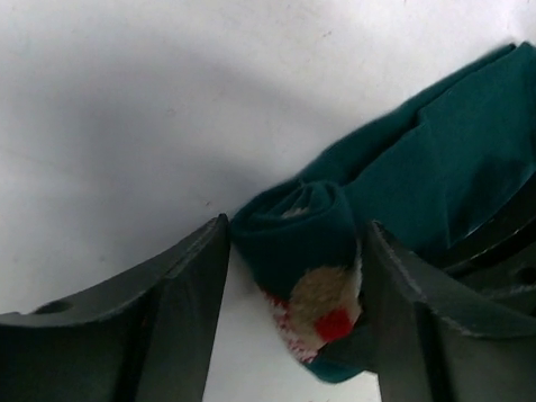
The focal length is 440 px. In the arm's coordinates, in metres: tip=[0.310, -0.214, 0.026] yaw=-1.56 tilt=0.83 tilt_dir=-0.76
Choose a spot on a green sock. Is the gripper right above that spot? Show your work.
Green sock: at (448, 145)
Spot straight below the gripper: (294, 228)
Offset right in the image ≈ 0.092 m
Offset up in the image ≈ 0.014 m
Image right, in the arm's axes = (cos(yaw), sin(yaw)) = (cos(-1.56), sin(-1.56)) = (0.011, -1.000)
Image up, in the arm's axes = (-sin(yaw), cos(yaw)) = (1.000, 0.011)
Move = offset right * image right + offset up * image up = 0.092 * (0.011, -1.000) + 0.014 * (1.000, 0.011) = (0.015, -0.092) m
Goal = tip + move = (0.310, -0.214) + (0.015, -0.092) = (0.325, -0.306) m
Length of the move = sqrt(0.015^2 + (-0.092)^2) = 0.093 m
Lined up (within 0.02 m)? 0.093 >= 0.02, so no
